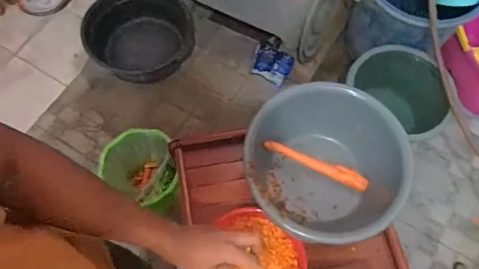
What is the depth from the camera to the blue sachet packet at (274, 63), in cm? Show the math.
Edges: (255, 51), (291, 69)
Actual span across the view ≈ 16.4 cm
Apparent span = √((291 − 255)² + (69 − 51)²) = 40 px
Focal length ≈ 400 px
Distance = focal length × actual span / apparent span = 400 × 16.4 / 40 = 164.0 cm
